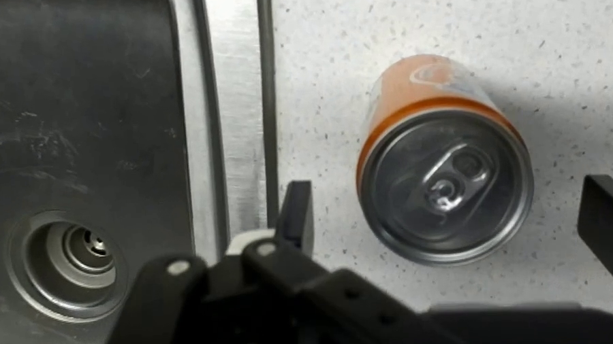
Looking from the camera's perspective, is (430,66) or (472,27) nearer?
(430,66)

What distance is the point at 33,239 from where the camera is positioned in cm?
49.7

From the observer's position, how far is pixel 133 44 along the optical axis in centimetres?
39.4

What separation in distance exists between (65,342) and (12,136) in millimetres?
211

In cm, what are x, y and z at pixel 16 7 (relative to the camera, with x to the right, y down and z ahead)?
(-22.1, -12.7, 39.7)

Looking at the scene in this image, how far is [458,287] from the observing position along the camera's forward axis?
282 millimetres

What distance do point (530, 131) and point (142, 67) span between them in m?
0.295

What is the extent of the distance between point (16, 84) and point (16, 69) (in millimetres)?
13

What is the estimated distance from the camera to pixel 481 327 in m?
0.088

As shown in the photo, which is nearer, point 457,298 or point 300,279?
point 300,279

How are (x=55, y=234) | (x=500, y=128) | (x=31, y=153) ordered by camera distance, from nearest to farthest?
(x=500, y=128) → (x=31, y=153) → (x=55, y=234)

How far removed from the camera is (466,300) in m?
0.285

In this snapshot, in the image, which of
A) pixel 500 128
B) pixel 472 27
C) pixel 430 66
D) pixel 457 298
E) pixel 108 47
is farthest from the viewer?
pixel 108 47

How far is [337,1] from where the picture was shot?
236 millimetres

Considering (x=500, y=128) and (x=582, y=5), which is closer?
(x=500, y=128)

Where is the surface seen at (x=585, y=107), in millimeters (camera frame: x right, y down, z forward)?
(139, -32, 234)

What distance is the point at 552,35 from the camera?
0.224 m

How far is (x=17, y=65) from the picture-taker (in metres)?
0.419

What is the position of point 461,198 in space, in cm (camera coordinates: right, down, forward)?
(4.9, 0.9, 15.4)

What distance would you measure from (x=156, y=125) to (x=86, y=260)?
0.186m

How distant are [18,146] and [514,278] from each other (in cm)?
41.0

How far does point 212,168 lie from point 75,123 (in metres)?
0.209

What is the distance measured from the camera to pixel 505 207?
0.154 metres
